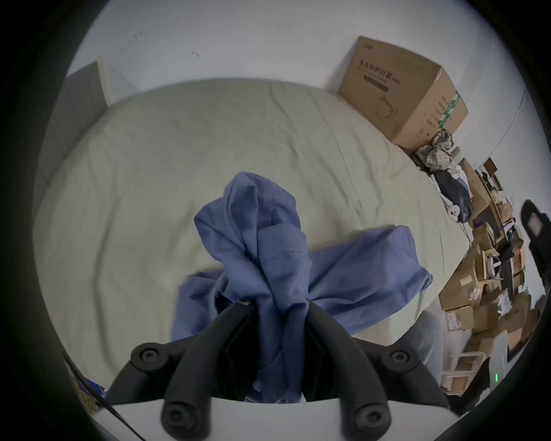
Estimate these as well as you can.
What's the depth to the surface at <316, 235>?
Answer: Looks like 25.4 centimeters.
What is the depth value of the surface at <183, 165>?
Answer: Maybe 27.6 centimeters.
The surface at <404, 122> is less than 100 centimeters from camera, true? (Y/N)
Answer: Y
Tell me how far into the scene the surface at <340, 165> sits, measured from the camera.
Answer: Approximately 36.4 centimeters.
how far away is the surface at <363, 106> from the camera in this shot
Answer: The depth is 68.4 centimeters.
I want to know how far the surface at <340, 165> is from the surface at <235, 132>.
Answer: Somewhere around 27.0 centimeters.
